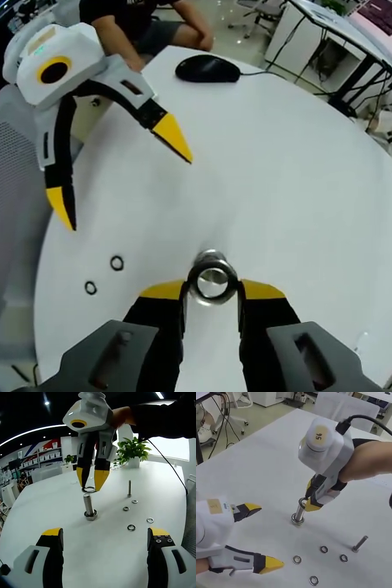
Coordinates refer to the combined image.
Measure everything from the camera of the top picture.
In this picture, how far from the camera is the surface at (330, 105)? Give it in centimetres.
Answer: Its depth is about 28.2 cm.
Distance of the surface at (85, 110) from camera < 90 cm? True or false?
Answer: false
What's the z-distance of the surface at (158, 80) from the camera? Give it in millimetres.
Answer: It's about 263 mm away.
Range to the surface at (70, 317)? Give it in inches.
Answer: The surface at (70, 317) sits about 6.5 in away.
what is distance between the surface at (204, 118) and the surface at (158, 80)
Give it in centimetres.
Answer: Somewhere around 11.6 cm.
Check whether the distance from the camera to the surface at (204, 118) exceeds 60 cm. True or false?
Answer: false
